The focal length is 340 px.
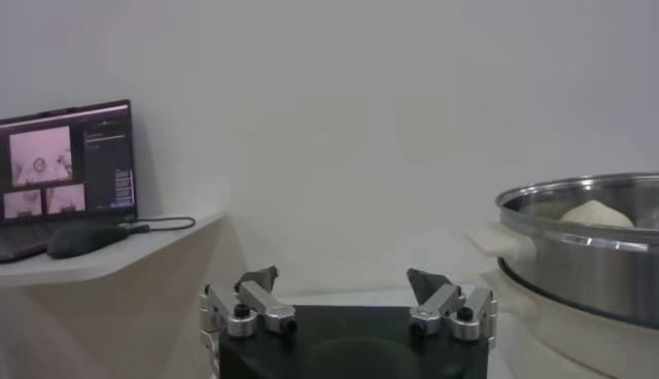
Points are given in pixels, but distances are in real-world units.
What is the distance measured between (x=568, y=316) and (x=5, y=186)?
41.20 inches

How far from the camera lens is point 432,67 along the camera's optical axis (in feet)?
2.10

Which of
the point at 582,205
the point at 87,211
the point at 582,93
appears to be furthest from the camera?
the point at 87,211

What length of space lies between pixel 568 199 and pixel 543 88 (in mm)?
271

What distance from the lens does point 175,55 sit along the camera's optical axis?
713 mm

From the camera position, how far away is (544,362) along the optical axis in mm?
334

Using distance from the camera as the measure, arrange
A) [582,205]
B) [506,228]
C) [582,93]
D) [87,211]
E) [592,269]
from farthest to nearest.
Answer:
[87,211] → [582,93] → [582,205] → [506,228] → [592,269]

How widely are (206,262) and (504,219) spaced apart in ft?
2.02

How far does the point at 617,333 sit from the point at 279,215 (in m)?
0.56

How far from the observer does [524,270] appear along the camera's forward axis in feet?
1.09

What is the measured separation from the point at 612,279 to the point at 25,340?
1.21 metres

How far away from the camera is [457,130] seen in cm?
64.4

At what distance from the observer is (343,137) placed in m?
0.68

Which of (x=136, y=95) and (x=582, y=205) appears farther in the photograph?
(x=136, y=95)

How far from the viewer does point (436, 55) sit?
2.089 feet

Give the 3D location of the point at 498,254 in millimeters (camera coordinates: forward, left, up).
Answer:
(321, -160, -61)

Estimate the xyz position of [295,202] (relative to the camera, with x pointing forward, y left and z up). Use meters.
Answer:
(0.705, 0.075, -0.024)

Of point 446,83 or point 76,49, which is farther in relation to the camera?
point 76,49

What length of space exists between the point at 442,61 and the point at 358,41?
163 millimetres

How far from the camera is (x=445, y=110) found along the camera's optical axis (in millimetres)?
644

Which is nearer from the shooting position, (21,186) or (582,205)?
(582,205)

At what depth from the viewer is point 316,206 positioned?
0.70 metres

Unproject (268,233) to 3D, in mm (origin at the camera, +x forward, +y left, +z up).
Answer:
(721, 134, -90)
